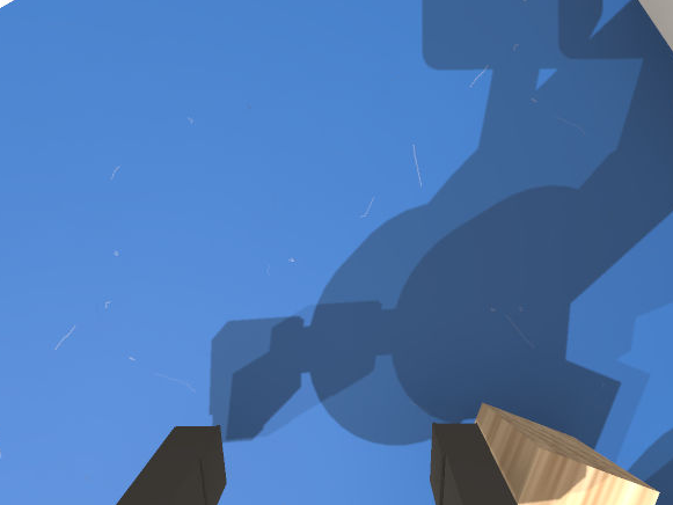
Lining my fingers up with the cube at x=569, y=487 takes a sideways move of 3 in right.
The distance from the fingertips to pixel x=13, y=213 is 5 in.
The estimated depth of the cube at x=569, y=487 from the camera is 4 in.
